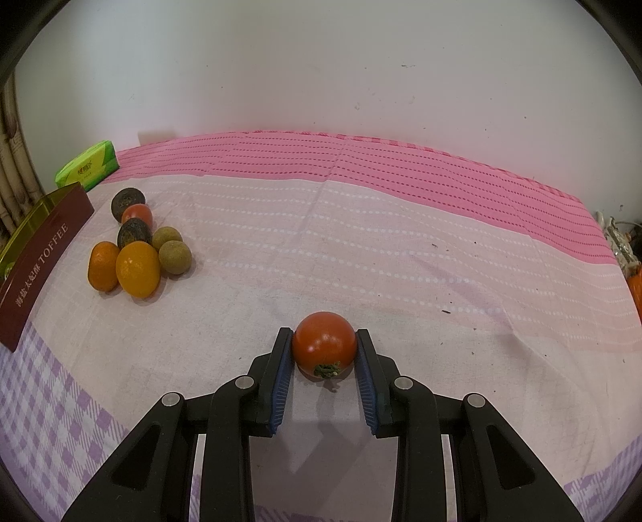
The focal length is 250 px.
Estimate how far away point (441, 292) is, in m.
0.150
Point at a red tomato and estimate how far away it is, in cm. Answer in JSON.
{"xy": [323, 341], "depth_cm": 10.2}
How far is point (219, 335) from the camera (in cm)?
13.0
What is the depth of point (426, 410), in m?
0.062
